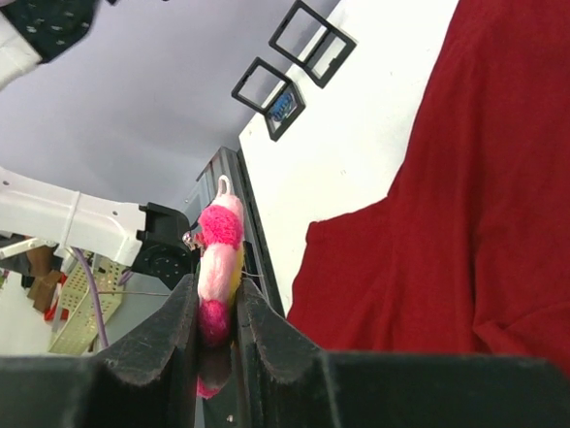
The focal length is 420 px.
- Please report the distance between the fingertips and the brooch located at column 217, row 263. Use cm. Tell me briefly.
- 3.1 centimeters from the fingertips.
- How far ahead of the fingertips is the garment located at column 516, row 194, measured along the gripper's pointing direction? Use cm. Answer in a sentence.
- It's 12.6 centimeters.
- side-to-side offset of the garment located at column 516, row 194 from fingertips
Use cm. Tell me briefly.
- 20.7 centimeters right, approximately.
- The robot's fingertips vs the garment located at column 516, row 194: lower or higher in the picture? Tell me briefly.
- In the picture, the robot's fingertips appear lower than the garment located at column 516, row 194.
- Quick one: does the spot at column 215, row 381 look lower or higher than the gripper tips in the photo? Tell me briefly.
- In the photo, the spot at column 215, row 381 appears lower than the gripper tips.
